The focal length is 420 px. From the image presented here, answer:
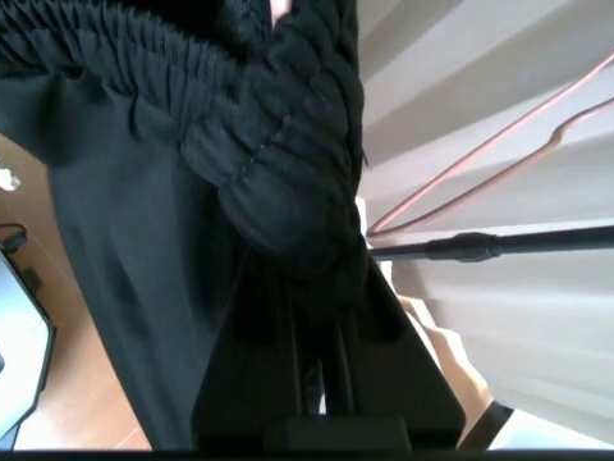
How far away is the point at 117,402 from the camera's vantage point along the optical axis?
1.03 m

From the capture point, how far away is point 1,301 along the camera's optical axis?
72.3cm

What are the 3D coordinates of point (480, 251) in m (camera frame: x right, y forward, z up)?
(0.196, 0.485, -0.024)

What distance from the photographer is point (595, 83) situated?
62.6 cm

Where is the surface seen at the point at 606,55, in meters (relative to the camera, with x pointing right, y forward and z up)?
(0.410, 0.595, 0.240)

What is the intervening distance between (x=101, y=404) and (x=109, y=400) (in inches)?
0.81

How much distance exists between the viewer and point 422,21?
2.601 ft

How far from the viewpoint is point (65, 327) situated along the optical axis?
3.208 feet

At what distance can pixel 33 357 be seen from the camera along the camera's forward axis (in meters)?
0.74

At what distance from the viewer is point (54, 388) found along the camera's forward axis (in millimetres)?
963

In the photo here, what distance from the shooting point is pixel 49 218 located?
0.95 metres

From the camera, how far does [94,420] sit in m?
1.01

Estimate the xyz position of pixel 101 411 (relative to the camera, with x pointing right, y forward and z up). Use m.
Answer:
(-0.540, 1.024, -0.477)
